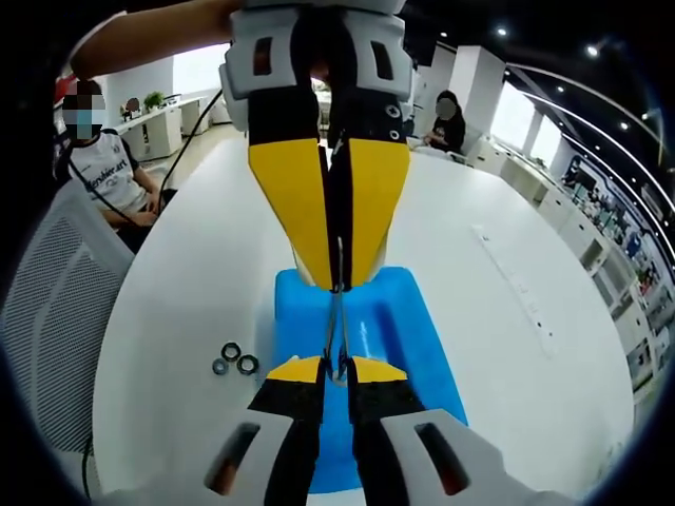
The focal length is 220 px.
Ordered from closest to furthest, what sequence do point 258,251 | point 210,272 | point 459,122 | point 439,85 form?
point 210,272, point 258,251, point 459,122, point 439,85

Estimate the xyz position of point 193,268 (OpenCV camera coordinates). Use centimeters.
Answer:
(-17.5, 1.3, 22.5)

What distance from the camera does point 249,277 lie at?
23.2 cm

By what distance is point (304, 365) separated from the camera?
0.298 ft

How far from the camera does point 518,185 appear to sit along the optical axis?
7.142 ft

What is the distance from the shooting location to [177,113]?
206.5 cm

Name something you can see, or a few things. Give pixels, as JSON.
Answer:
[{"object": "tweezers", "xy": [338, 307]}]

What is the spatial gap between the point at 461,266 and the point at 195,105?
4.205m

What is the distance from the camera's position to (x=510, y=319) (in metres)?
0.239

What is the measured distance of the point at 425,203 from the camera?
42.2cm

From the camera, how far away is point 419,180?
1.674ft

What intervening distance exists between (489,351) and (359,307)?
0.557ft

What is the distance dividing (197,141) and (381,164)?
3.878 m

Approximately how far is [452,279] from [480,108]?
172.90 inches

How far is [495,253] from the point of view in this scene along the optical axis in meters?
0.344

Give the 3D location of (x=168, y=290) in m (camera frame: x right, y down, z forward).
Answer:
(-0.195, 0.038, 0.196)

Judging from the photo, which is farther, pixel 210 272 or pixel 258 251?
pixel 258 251

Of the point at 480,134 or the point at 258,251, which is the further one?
the point at 480,134
